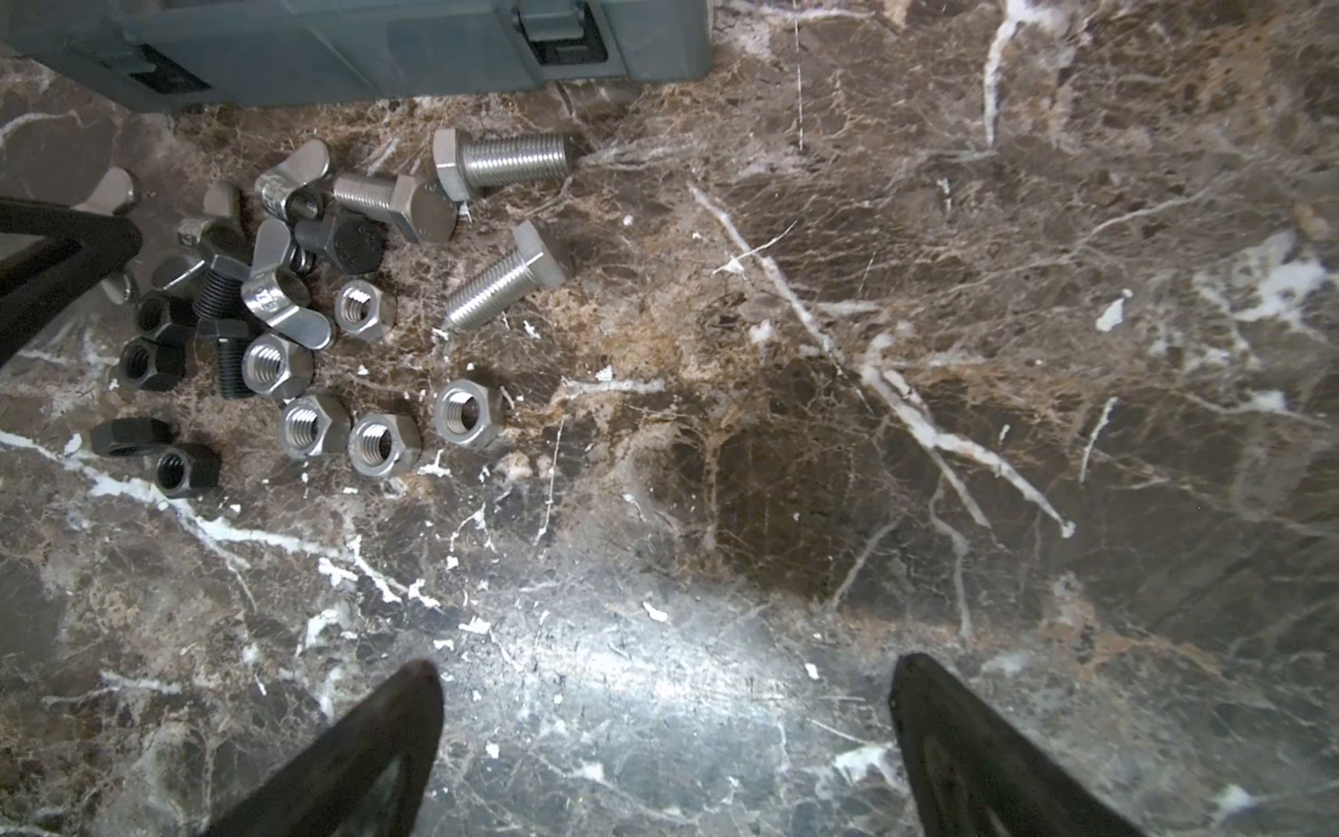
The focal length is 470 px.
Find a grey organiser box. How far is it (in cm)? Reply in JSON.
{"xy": [160, 54], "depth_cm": 19.1}
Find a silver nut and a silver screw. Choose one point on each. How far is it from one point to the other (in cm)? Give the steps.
Silver nut: at (383, 440), depth ≈ 20.2 cm
Silver screw: at (537, 266), depth ≈ 17.0 cm
Difference across the image ≈ 9.6 cm
Depth difference = 20.2 - 17.0 = 3.2 cm
Distance = √(difference across the image² + depth difference²) = √(9.6² + 3.2²) = 10.1 cm
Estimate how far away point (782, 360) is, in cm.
17.4
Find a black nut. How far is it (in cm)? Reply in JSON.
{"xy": [150, 364], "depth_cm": 21.4}
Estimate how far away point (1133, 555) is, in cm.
14.9
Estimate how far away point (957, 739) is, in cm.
7.5
